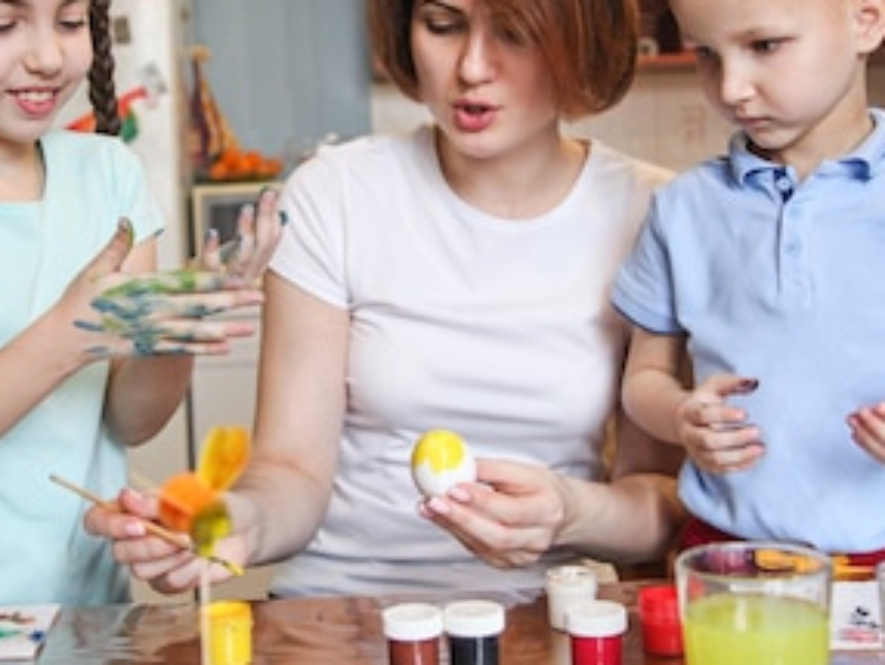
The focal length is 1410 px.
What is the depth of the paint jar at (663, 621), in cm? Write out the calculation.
Endpoints: (655, 584), (664, 658)
Actual size ≈ 5.4 cm
Size in pixels = sqrt((664 - 655)^2 + (658 - 584)^2) = 75 px
Depth = focal length * actual size / size in pixels = 1410 * 5.4 / 75 = 101.5 cm
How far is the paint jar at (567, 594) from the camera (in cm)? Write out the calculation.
Endpoints: (563, 564), (562, 632)
Actual size ≈ 5.3 cm
Size in pixels = sqrt((563 - 562)^2 + (632 - 564)^2) = 68 px
Depth = focal length * actual size / size in pixels = 1410 * 5.3 / 68 = 109.9 cm
